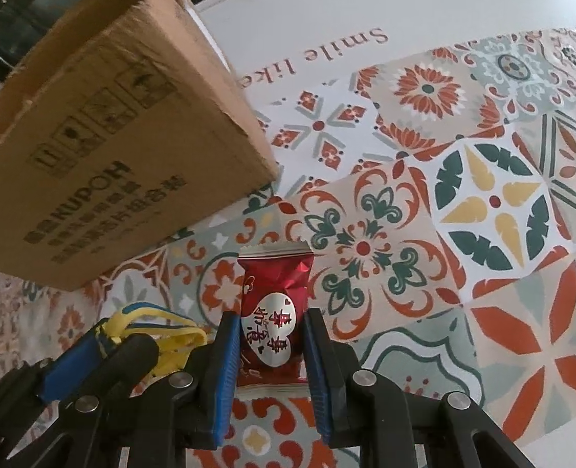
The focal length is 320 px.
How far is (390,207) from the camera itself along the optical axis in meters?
0.188

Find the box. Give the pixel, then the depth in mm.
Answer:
(122, 151), 142 mm

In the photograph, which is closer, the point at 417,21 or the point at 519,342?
the point at 519,342

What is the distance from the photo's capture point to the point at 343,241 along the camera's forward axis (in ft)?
0.630

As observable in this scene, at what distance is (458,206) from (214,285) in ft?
0.554

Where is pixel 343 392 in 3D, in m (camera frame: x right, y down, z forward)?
(0.015, 0.041, 0.074)

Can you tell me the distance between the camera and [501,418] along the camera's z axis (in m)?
0.126

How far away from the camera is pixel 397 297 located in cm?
17.1

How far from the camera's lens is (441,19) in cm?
22.6

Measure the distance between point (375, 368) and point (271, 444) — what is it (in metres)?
0.080

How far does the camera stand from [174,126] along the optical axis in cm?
14.2

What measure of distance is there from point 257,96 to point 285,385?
9.18 inches

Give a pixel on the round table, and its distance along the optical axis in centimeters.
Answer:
(521, 191), 16.2 centimeters

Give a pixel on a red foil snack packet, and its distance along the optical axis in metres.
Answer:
(273,315), 0.111 metres

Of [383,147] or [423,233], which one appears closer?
[423,233]

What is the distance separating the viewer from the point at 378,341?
0.166m

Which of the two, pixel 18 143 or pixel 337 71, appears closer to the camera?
pixel 18 143

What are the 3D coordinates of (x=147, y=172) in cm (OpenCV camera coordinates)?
(-7.9, -3.5, 16.3)

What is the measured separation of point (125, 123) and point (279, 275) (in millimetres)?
100

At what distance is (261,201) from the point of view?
22.0 cm
